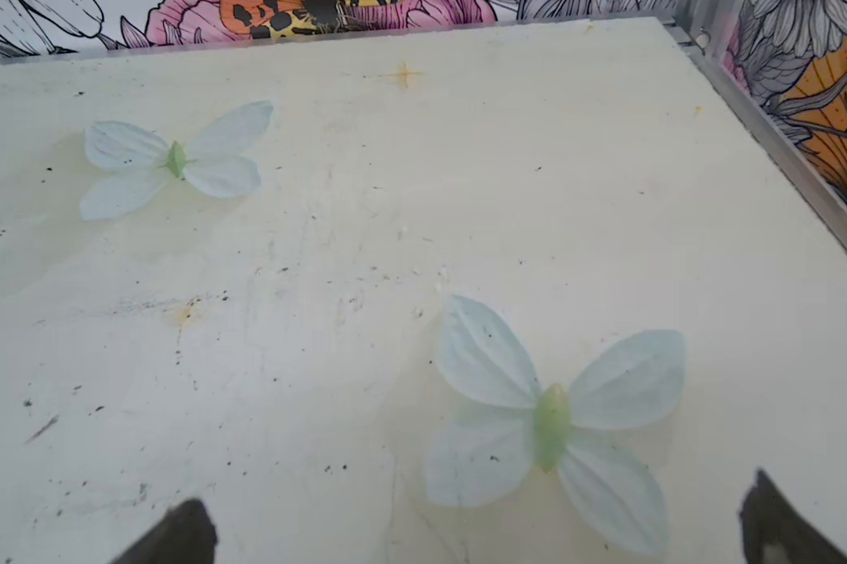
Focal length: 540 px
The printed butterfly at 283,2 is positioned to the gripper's left.
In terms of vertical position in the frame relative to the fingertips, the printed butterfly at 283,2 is further up.
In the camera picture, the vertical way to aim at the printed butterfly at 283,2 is up.
